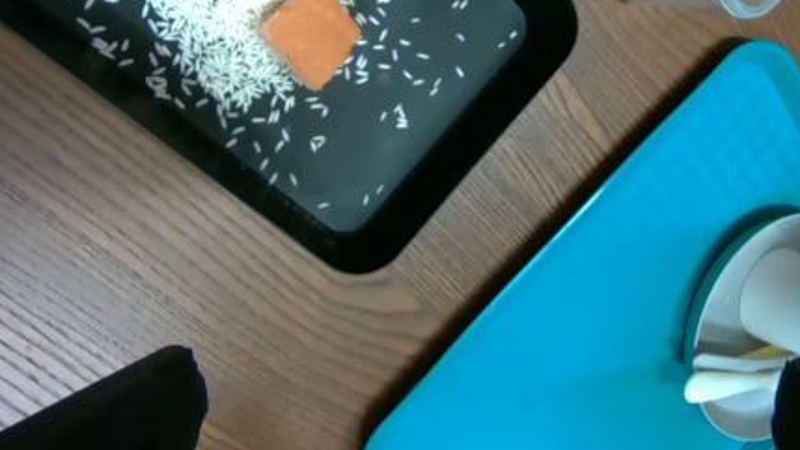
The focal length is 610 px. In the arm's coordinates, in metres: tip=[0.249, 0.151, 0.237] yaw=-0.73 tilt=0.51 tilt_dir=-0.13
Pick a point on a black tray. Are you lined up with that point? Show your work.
Black tray: pixel (353, 193)
Going straight down, the gripper lands at: (293, 150)
Offset right in the image ≈ 0.030 m
Offset up in the image ≈ -0.025 m
Image right, in the arm's axes = (cos(yaw), sin(yaw)) = (cos(-0.73), sin(-0.73)) = (0.745, -0.667)
Image up, in the arm's axes = (-sin(yaw), cos(yaw)) = (0.667, 0.745)
Move = offset right × image right + offset up × image up = 0.030 × (0.745, -0.667) + (-0.025) × (0.667, 0.745) = (0.006, -0.039) m
New position = tip + move = (0.249, 0.151) + (0.006, -0.039) = (0.255, 0.112) m
Length of the move = √(0.006² + (-0.039)²) = 0.039 m
Lined up (within 0.02 m)? 0.039 ≥ 0.02, so no
